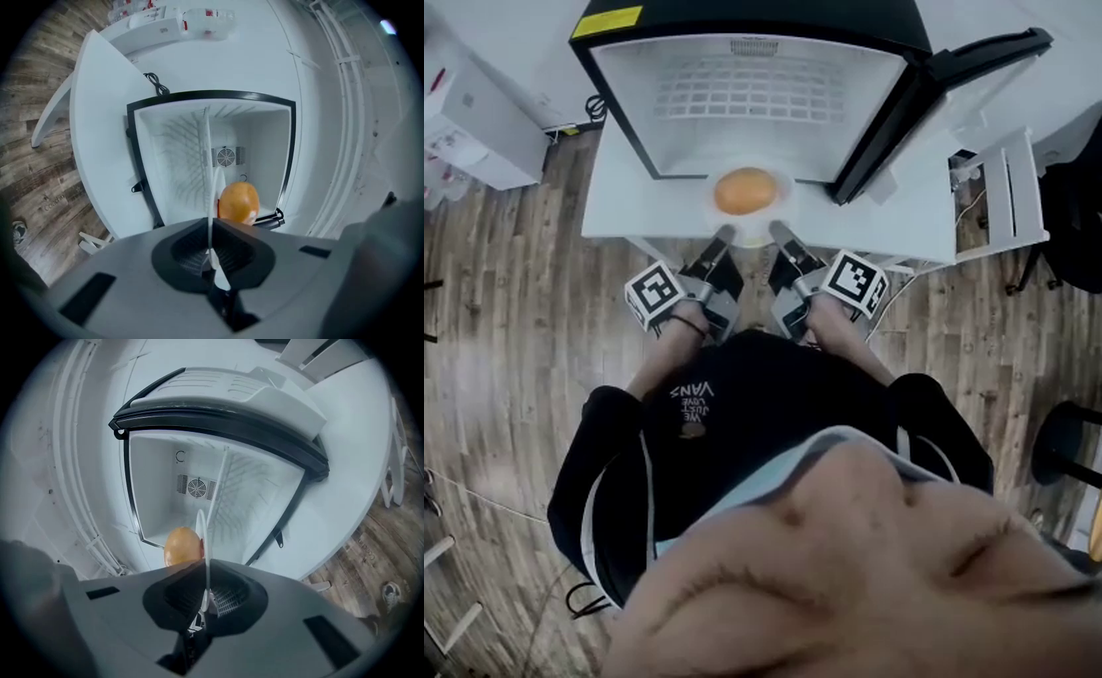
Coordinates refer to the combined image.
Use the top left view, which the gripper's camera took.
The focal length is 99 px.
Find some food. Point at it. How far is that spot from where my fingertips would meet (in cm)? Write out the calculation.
Where the fingertips would meet: pixel (218, 215), depth ≈ 11.0 cm
Food: pixel (237, 202), depth ≈ 13.4 cm
Ahead = object depth - fingertip depth = 13.4 - 11.0 = 2.4 cm
Right of the fingertips ≈ 2.8 cm
Down from the fingertips ≈ -0.8 cm
Straight-line distance = √(ahead² + right² + down²) = √(2.4² + 2.8² + (-0.8)²) = 3.8 cm
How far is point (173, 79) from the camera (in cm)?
44.1
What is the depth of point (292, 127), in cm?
23.2
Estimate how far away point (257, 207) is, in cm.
13.5
